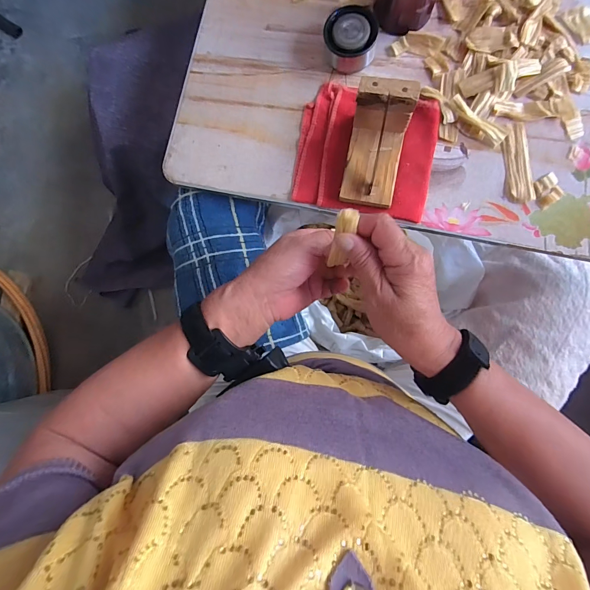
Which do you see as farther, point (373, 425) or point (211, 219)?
point (211, 219)

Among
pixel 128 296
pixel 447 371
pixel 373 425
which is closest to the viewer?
pixel 373 425

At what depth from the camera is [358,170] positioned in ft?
1.200

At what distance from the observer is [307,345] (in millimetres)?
504

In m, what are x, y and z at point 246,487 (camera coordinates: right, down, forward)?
(-0.025, 0.100, 0.180)

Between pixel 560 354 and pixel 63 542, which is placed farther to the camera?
pixel 560 354

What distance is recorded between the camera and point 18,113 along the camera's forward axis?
3.384 feet

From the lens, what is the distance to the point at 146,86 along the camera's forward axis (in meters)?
0.657

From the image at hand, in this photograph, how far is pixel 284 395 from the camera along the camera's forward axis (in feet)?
0.851

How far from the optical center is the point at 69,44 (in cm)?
108.2

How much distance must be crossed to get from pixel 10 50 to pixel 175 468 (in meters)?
1.553

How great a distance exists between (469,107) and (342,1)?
226 millimetres

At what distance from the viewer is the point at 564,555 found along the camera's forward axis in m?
0.187

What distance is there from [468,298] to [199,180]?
0.423 meters

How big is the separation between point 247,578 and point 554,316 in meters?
0.430

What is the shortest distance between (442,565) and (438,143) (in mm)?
392

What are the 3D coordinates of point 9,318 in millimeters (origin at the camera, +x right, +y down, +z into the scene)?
(-781, 57, 933)

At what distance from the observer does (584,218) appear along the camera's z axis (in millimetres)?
353

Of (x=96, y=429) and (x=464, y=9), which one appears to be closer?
(x=96, y=429)

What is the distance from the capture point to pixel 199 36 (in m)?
0.428

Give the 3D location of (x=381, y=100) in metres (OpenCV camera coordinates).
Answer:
(0.088, -0.198, 0.310)

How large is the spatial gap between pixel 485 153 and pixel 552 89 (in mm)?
111

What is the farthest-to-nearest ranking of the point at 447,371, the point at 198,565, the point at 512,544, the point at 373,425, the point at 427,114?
the point at 427,114, the point at 447,371, the point at 373,425, the point at 512,544, the point at 198,565
